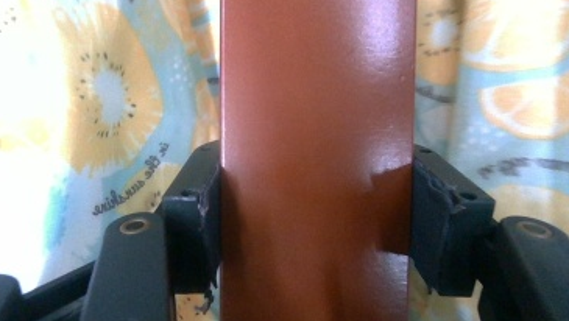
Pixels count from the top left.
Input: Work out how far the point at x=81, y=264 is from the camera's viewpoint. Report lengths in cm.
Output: 8.9 centimeters
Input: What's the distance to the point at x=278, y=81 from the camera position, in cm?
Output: 8.3 centimeters
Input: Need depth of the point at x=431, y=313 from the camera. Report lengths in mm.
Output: 93 millimeters
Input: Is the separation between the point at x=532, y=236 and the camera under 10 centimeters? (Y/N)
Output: Y
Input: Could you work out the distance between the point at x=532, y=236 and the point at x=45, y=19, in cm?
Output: 11.2 centimeters
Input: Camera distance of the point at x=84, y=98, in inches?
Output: 3.3 inches
